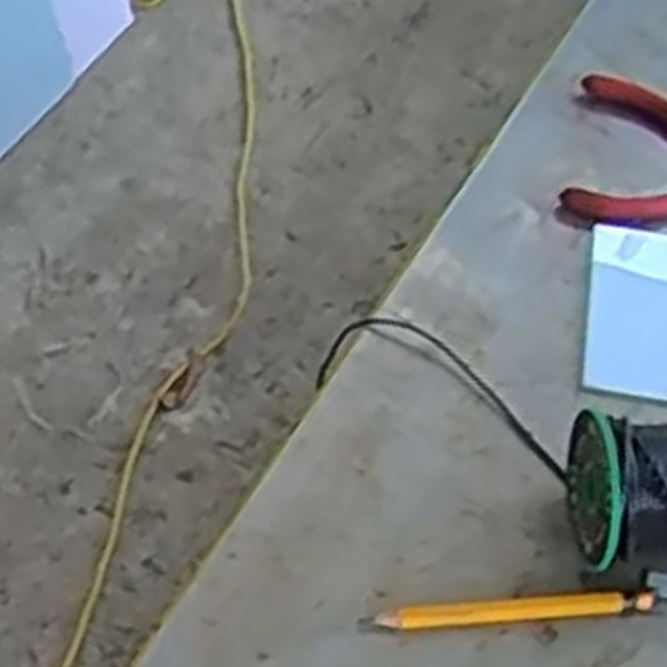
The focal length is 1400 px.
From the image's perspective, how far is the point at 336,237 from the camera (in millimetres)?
1725

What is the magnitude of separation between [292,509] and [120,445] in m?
0.935

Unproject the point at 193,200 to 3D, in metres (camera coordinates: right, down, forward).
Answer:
(-0.170, -0.160, 1.705)

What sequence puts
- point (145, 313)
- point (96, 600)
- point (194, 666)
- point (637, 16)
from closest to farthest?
1. point (194, 666)
2. point (637, 16)
3. point (96, 600)
4. point (145, 313)

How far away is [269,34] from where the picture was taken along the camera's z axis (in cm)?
191.3

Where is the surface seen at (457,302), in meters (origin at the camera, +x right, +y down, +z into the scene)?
(0.063, -0.015, 0.714)

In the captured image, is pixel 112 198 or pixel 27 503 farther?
pixel 112 198

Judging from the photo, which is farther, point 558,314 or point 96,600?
point 96,600

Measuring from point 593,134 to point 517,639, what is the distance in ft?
1.083

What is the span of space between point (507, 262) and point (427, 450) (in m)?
0.135

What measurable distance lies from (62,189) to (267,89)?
1.037 ft

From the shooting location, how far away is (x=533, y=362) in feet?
2.259

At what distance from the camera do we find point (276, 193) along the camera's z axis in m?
1.745

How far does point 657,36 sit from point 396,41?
1.086 meters

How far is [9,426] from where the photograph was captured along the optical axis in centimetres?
153.5

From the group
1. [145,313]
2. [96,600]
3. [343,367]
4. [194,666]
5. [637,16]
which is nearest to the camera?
[194,666]

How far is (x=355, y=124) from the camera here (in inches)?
73.52

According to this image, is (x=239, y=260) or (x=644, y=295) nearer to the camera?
(x=644, y=295)

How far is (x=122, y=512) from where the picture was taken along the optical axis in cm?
147.6

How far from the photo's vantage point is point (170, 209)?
5.597ft

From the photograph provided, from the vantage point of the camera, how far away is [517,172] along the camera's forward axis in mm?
809

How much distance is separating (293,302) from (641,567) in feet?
3.533

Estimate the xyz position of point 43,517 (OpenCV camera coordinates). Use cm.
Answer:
(-30.9, 19.6, 147.2)
